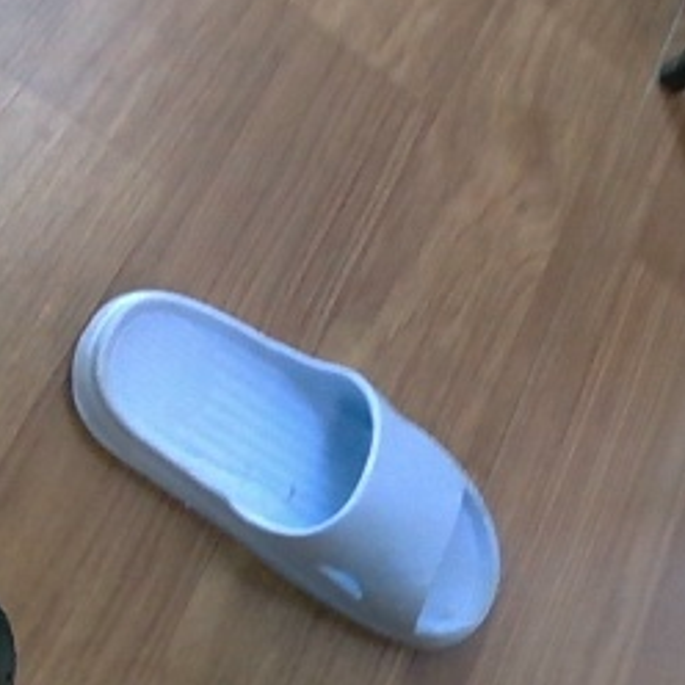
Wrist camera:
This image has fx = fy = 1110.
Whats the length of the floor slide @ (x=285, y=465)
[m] I make the floor slide @ (x=285, y=465) about 0.24 m.
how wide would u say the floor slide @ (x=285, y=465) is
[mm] The floor slide @ (x=285, y=465): about 96 mm.
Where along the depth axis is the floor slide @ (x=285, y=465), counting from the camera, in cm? Somewhere near 54 cm.
